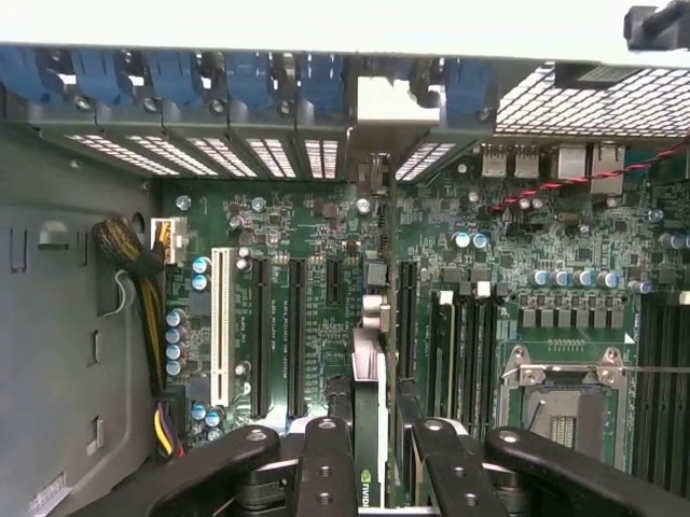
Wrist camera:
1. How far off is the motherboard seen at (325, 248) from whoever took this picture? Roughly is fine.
Looks like 24 cm.
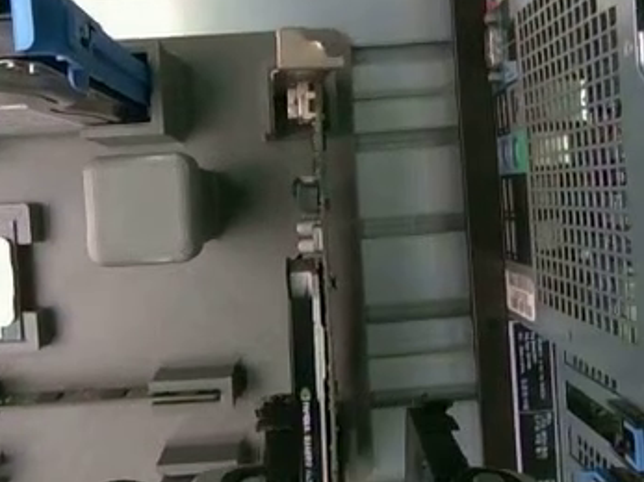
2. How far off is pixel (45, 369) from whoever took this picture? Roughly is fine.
Looks like 33 cm.
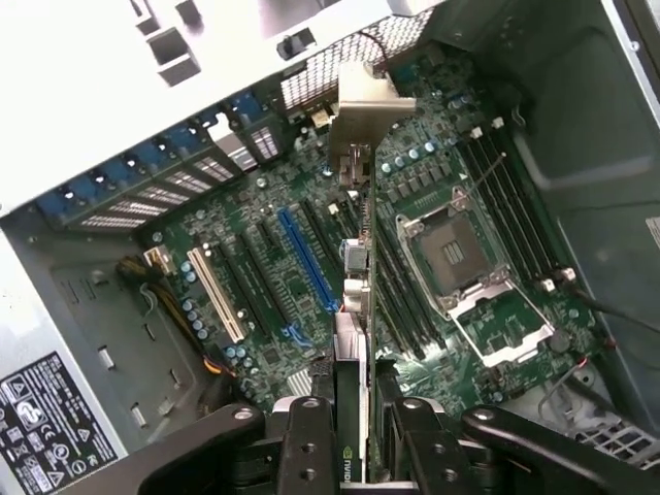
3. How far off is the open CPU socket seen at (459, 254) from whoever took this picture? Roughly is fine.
Looks like 35 cm.
